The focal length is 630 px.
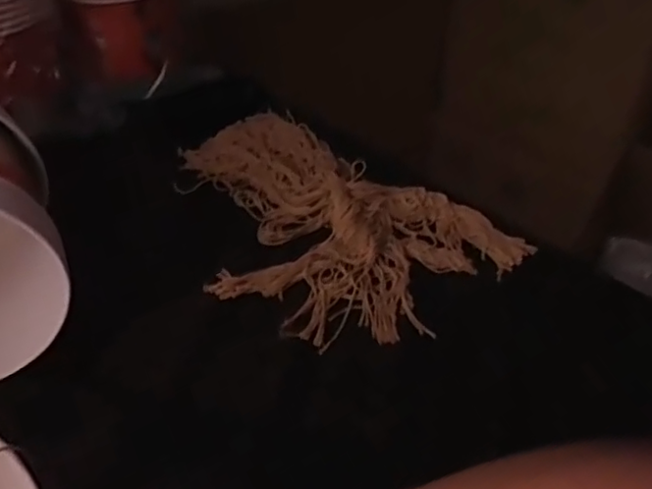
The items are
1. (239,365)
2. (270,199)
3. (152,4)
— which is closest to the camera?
(239,365)

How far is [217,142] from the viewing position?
721 mm

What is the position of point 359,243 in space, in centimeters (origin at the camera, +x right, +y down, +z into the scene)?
(3.1, -0.1, 58.0)

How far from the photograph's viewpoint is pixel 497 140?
4.289 ft

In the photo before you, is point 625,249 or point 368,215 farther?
point 625,249

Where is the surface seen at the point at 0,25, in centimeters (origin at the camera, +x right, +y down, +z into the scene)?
(-31.7, -21.4, 62.6)

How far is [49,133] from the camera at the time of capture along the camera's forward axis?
28.42 inches

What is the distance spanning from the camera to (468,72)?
141.1 cm

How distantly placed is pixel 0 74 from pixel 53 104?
0.192 feet

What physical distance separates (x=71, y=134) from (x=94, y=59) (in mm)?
92

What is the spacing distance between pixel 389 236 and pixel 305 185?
10.5 centimetres

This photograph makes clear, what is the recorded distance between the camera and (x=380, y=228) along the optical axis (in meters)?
0.602

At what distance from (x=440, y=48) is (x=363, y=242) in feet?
3.656

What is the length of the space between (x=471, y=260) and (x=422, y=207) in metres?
0.080

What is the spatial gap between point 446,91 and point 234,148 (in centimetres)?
96.2

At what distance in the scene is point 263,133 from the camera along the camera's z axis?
28.00 inches

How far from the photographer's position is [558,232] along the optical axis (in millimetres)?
1189

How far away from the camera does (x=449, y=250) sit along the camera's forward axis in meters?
0.585

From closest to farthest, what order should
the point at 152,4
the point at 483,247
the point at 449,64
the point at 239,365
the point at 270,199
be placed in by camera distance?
1. the point at 239,365
2. the point at 483,247
3. the point at 270,199
4. the point at 152,4
5. the point at 449,64

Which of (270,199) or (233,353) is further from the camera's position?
(270,199)

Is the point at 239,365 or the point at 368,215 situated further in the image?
the point at 368,215

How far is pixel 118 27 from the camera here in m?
0.748

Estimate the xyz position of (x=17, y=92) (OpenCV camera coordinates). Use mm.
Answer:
(-334, -164, 693)
